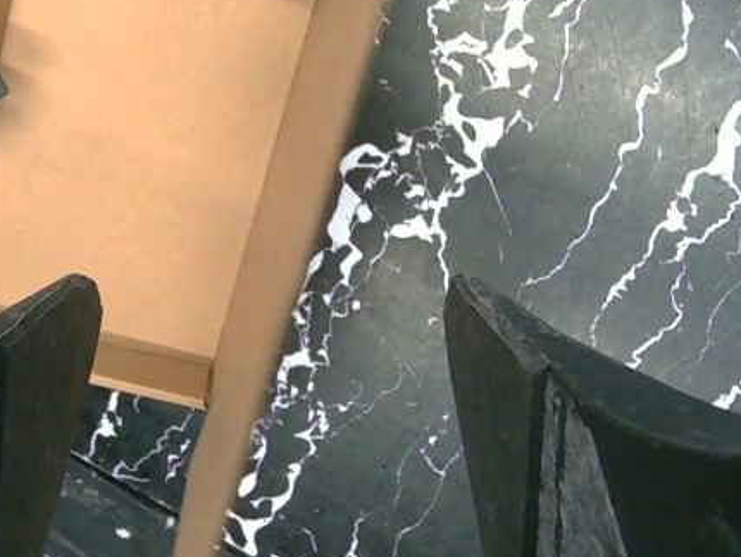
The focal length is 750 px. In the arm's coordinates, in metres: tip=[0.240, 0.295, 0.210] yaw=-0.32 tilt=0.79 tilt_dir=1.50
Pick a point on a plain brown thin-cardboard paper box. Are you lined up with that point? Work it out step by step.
Plain brown thin-cardboard paper box: pixel (174, 35)
Spot straight below the gripper: (388, 191)
Gap right in the image: about -0.088 m
Gap up in the image: about 0.069 m
Image right, in the arm's axes = (cos(yaw), sin(yaw)) = (cos(-0.32), sin(-0.32)) = (0.949, -0.315)
Image up, in the arm's axes = (-sin(yaw), cos(yaw)) = (0.315, 0.949)
Move = gap right * image right + gap up * image up = -0.088 * (0.949, -0.315) + 0.069 * (0.315, 0.949) = (-0.062, 0.093) m
New position = tip + move = (0.240, 0.295) + (-0.062, 0.093) = (0.178, 0.388) m
Distance to move = sqrt((-0.062)^2 + 0.093^2) = 0.112 m
Lined up (within 0.02 m)? 0.112 >= 0.02, so no
